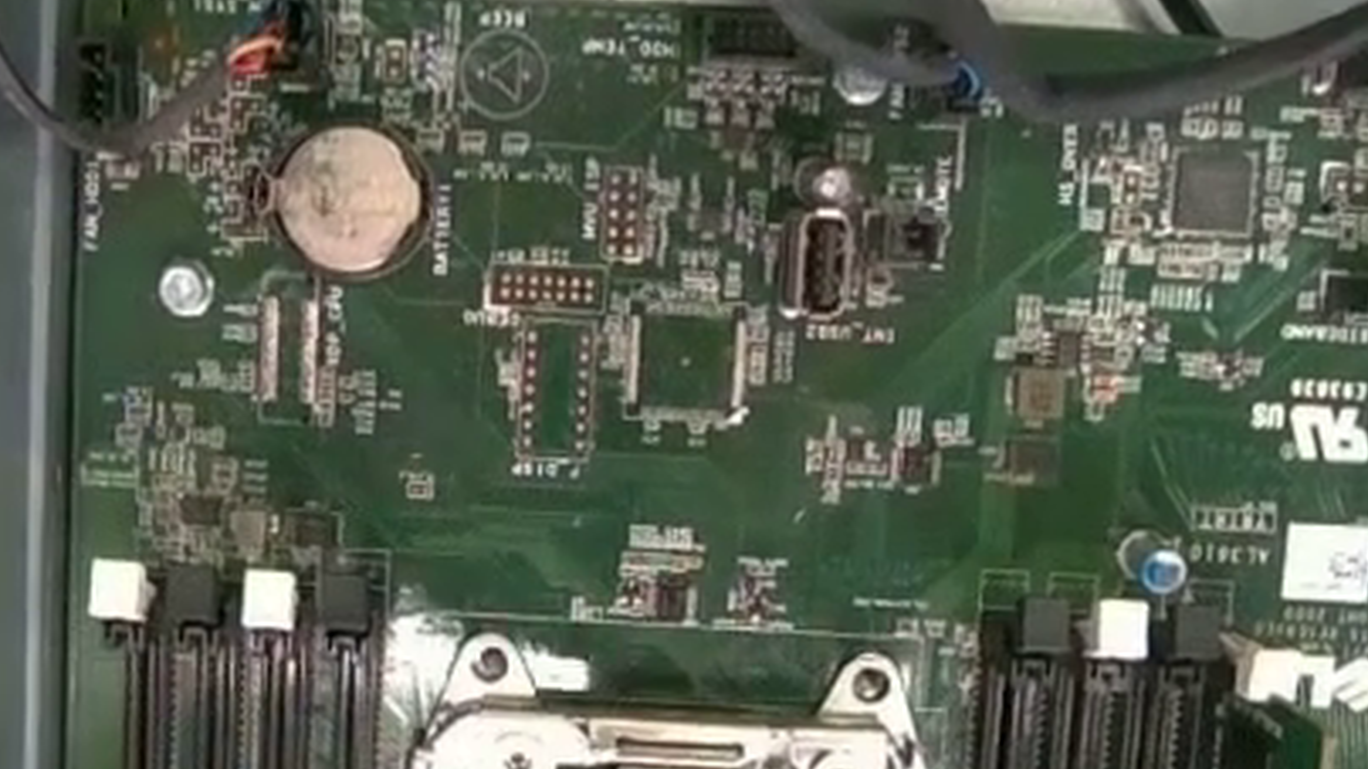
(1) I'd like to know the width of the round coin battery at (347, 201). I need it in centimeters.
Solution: 2.1cm
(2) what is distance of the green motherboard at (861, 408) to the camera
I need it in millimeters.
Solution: 198mm
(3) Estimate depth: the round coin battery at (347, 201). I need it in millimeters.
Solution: 189mm
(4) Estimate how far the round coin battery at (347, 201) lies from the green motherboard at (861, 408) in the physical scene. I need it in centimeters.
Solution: 8.0cm
